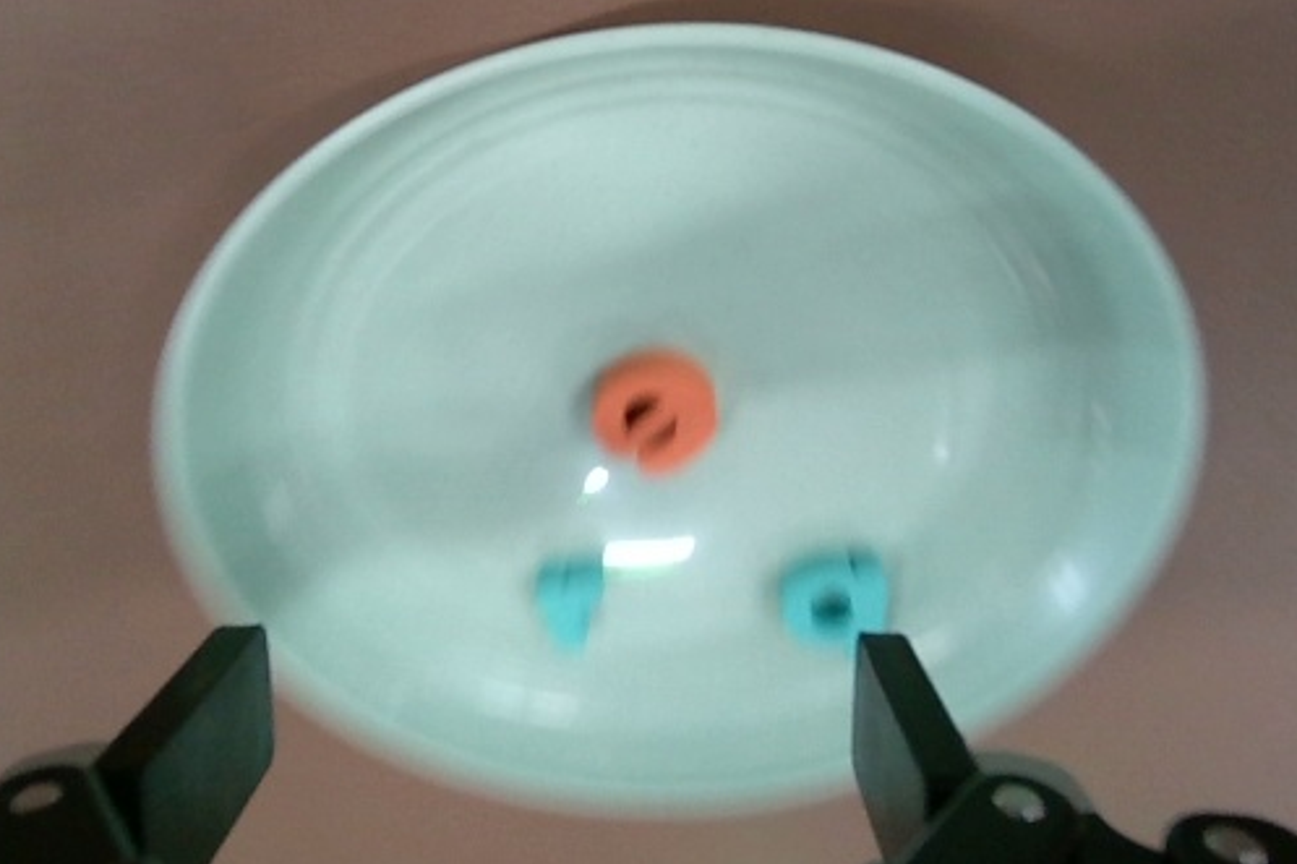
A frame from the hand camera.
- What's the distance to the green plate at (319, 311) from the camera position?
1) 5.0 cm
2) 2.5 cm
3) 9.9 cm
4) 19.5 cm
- 4) 19.5 cm
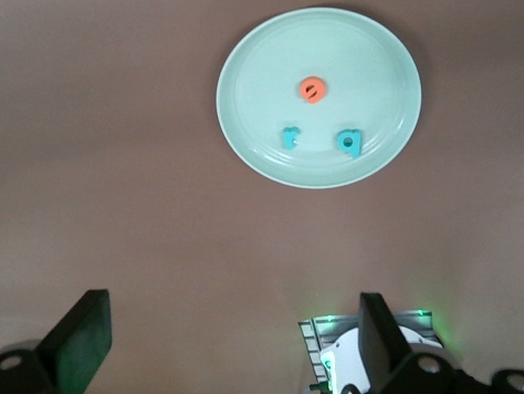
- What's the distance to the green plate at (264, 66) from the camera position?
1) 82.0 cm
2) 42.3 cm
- 2) 42.3 cm
